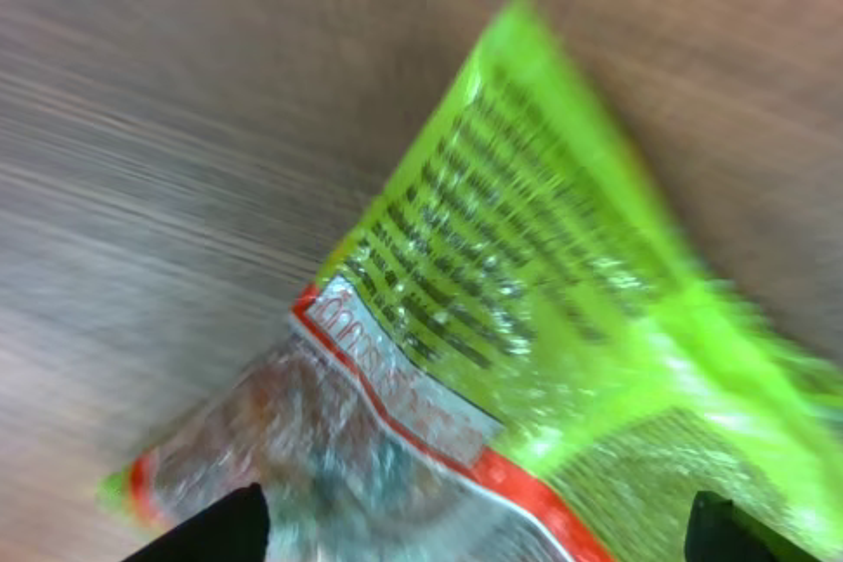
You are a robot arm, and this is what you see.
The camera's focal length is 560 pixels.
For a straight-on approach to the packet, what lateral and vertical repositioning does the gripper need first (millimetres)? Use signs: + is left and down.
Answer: -10, -3
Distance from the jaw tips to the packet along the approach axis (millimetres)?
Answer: 37
